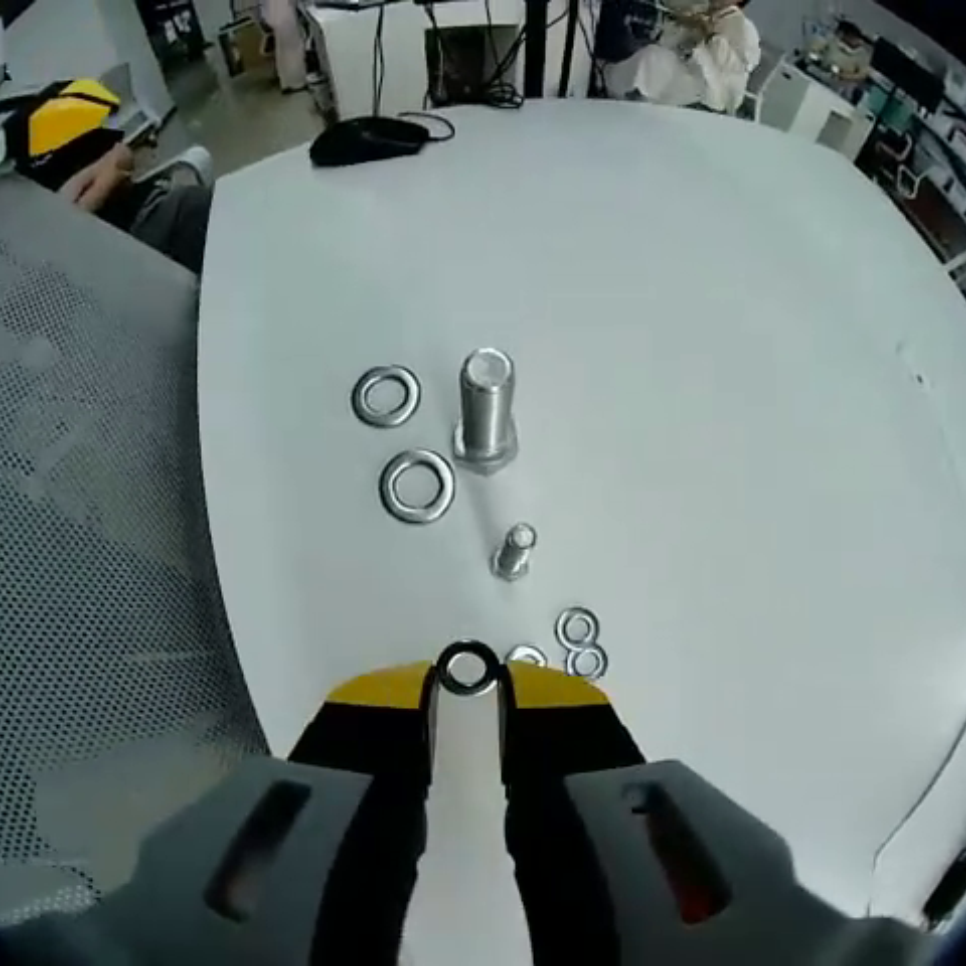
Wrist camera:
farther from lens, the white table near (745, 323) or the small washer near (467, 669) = white table
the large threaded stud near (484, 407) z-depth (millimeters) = 154
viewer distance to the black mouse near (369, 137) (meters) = 0.285
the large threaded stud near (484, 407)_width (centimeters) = 1.9
